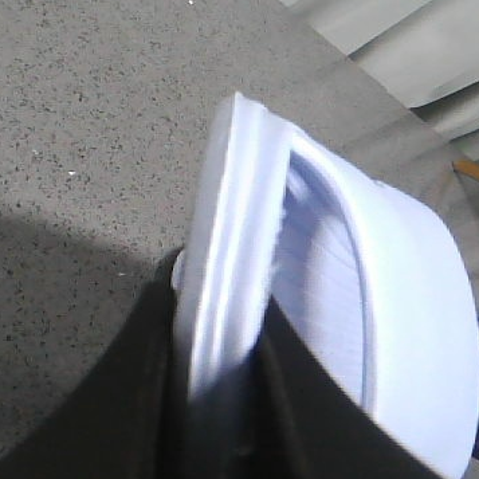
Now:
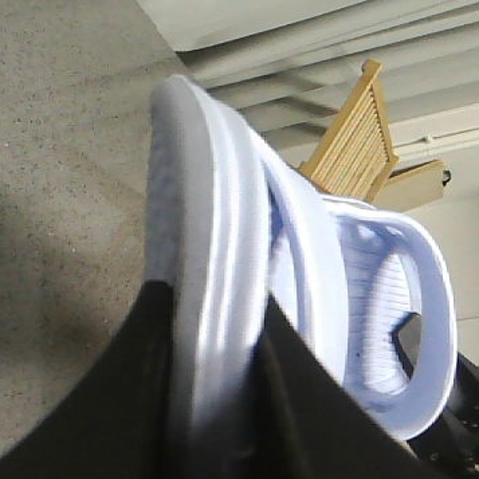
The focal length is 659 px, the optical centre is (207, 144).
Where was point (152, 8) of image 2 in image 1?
[379, 72]
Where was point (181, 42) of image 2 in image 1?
[414, 98]
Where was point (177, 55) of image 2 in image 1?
[412, 112]
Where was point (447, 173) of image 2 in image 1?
out of view
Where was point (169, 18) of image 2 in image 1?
[398, 77]
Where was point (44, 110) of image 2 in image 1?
hidden
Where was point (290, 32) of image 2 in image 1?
out of view
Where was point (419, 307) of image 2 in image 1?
out of view
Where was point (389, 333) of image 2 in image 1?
out of view
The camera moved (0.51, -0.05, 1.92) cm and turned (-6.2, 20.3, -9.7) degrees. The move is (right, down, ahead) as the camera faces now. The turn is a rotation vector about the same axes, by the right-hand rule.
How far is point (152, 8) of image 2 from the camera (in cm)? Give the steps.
Match in image 1: (379, 72)
Lens distortion: small
Corrected for the turn = (379, 72) rotated by (6.2, -20.3, 9.7) degrees = (159, 12)
Shift in x = 159 - 152 = 7 px, too small to triangulate
Depth by eye: about 85.7 cm
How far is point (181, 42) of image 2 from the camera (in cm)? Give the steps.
Match in image 1: (414, 98)
Lens distortion: small
Corrected for the turn = (414, 98) rotated by (6.2, -20.3, 9.7) degrees = (186, 44)
Shift in x = 186 - 181 = 5 px, too small to triangulate
Depth by eye: about 92.8 cm
